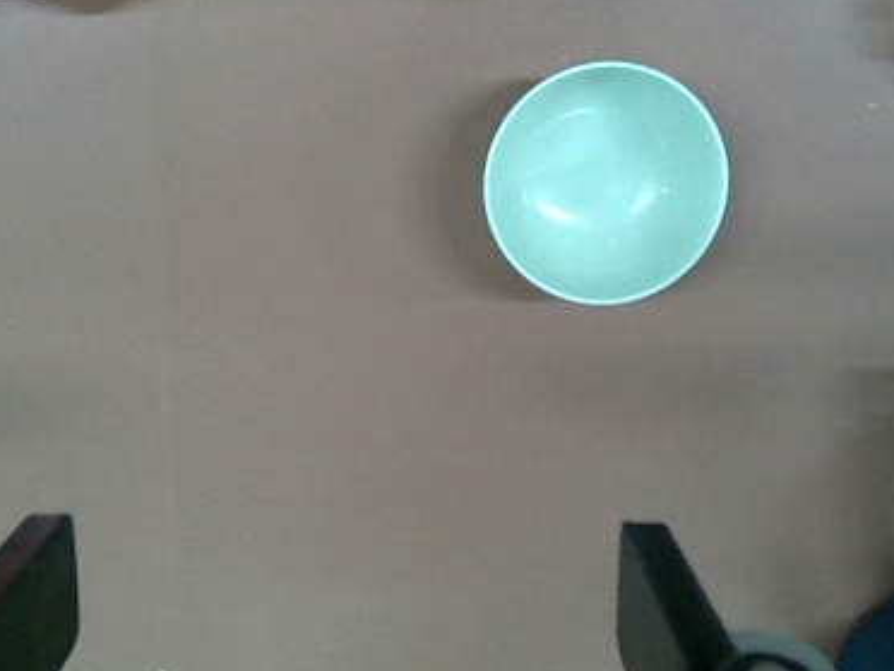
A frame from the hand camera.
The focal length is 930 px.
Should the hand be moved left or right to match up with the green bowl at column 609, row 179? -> right
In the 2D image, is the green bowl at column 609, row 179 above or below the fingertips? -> above
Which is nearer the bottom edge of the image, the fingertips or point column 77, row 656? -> point column 77, row 656
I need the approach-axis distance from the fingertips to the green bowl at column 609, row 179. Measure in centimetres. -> 40.2 cm
